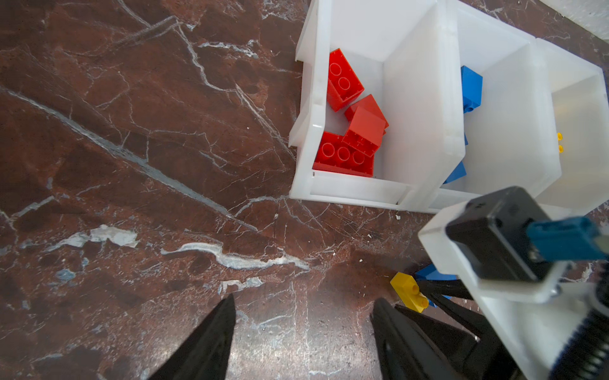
Seen from the wrist camera, the blue lego at (470, 77) is offset from the fingertips by 7.9 inches to the right.
The distance separating the red lego at (345, 87) from the fingertips is 7.8 inches.
Projected onto the approach axis, the distance from the fingertips to the blue lego at (470, 77) comes to 8.7 inches.
The end-effector-frame vertical offset from the gripper line to the blue lego at (470, 77) comes out to 3.4 inches up.
